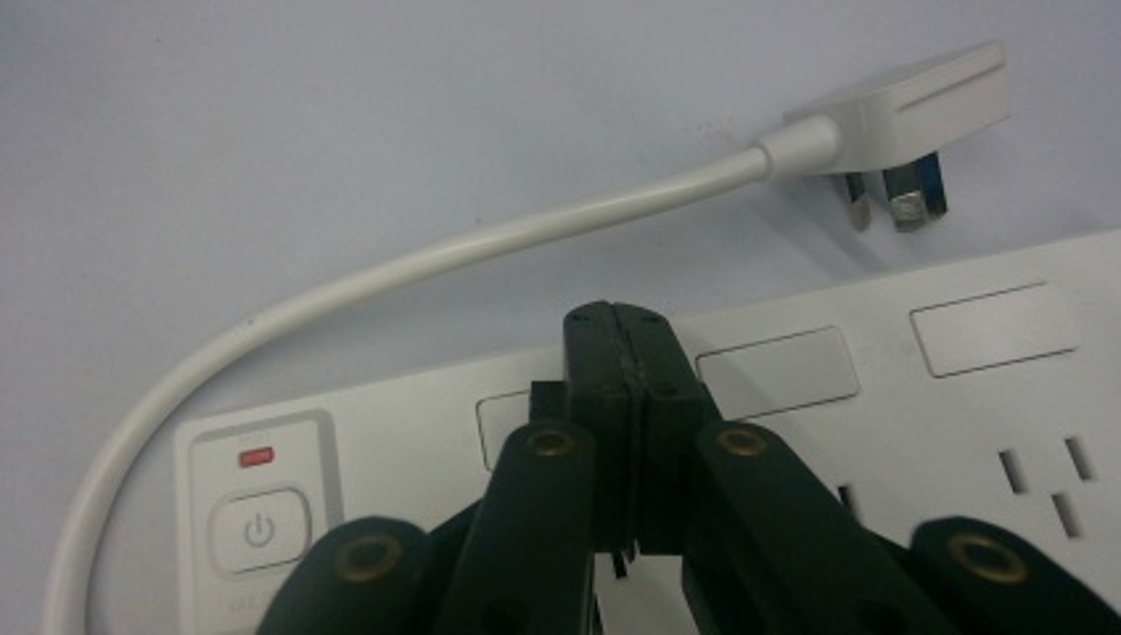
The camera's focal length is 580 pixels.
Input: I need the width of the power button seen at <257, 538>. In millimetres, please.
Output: 18 mm
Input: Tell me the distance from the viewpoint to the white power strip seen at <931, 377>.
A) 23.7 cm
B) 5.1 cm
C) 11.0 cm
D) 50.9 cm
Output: C
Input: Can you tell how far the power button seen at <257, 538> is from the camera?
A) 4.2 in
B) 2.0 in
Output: A
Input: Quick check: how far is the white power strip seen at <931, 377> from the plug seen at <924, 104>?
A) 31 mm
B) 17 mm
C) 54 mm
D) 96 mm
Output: C
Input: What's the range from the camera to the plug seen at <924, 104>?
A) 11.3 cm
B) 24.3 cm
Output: A
